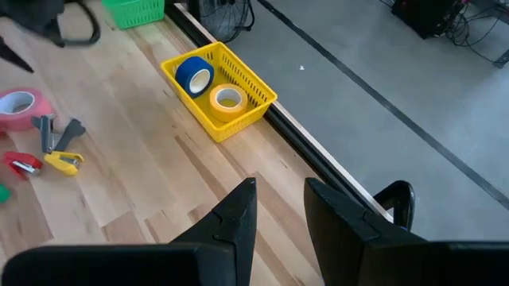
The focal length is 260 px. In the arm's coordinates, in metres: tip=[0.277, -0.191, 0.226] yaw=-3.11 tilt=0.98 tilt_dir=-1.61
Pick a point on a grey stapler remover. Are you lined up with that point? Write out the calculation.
Grey stapler remover: pixel (48, 133)
Going straight down, the gripper lands at: (246, 275)
Offset right in the picture ≈ -0.273 m
Offset up in the picture ≈ 0.160 m
Picture right, in the arm's axes = (cos(yaw), sin(yaw)) = (cos(-3.11), sin(-3.11)) = (-1.000, -0.032)
Picture up, in the arm's axes = (-sin(yaw), cos(yaw)) = (0.032, -1.000)
Move = offset right × picture right + offset up × picture up = -0.273 × (-1.000, -0.032) + 0.160 × (0.032, -1.000) = (0.278, -0.151) m
Target = tip + move = (0.277, -0.191) + (0.278, -0.151) = (0.555, -0.342) m
Distance to move = √(0.278² + (-0.151)²) = 0.316 m
Lined up (within 0.02 m)? 0.316 ≥ 0.02, so no
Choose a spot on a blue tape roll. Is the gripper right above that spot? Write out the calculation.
Blue tape roll: pixel (193, 75)
Going straight down, the gripper lands at: (246, 275)
Offset right in the picture ≈ -0.093 m
Offset up in the picture ≈ 0.259 m
Picture right, in the arm's axes = (cos(yaw), sin(yaw)) = (cos(-3.11), sin(-3.11)) = (-1.000, -0.032)
Picture up, in the arm's axes = (-sin(yaw), cos(yaw)) = (0.032, -1.000)
Move = offset right × picture right + offset up × picture up = -0.093 × (-1.000, -0.032) + 0.259 × (0.032, -1.000) = (0.101, -0.256) m
Target = tip + move = (0.277, -0.191) + (0.101, -0.256) = (0.378, -0.447) m
Distance to move = √(0.101² + (-0.256)²) = 0.275 m
Lined up (within 0.02 m)? 0.275 ≥ 0.02, so no
